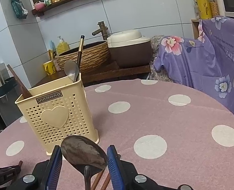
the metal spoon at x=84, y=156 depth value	11.0 cm
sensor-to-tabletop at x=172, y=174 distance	23.0 cm
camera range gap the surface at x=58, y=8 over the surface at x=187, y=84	34.9 cm
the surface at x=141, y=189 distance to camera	6.8 cm
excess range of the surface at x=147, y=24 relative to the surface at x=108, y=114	69.4 cm
